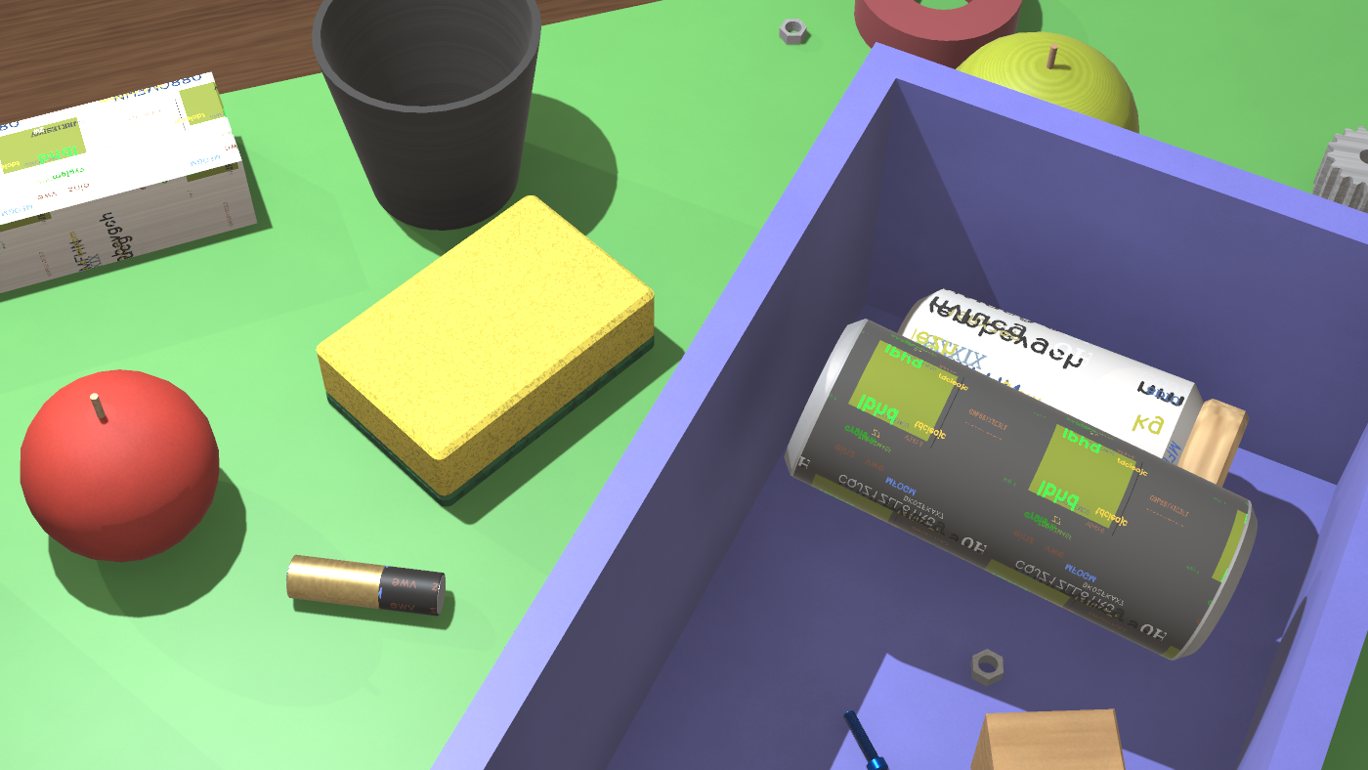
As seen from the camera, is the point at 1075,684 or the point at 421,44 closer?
the point at 1075,684

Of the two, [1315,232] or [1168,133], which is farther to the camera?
[1168,133]

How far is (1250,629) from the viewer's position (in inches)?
26.40

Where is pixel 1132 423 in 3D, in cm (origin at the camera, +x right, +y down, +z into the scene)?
(14.0, 1.2, 64.0)

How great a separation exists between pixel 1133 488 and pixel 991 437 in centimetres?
4.3

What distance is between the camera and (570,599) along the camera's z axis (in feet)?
1.773

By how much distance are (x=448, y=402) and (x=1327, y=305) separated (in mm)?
285

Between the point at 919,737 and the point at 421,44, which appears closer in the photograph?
the point at 919,737

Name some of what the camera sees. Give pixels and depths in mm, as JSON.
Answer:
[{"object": "battery", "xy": [365, 585], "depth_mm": 665}]

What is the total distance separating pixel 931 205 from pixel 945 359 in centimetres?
9.4

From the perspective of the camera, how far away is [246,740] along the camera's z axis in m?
0.647

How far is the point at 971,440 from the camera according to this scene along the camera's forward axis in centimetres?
59.4

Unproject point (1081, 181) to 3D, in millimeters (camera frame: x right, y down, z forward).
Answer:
(126, -65, 650)

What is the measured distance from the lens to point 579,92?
0.812 m

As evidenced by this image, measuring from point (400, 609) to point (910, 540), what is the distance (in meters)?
0.171

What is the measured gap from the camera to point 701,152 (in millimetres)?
794

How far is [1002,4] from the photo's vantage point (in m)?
0.817

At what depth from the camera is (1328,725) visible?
521mm
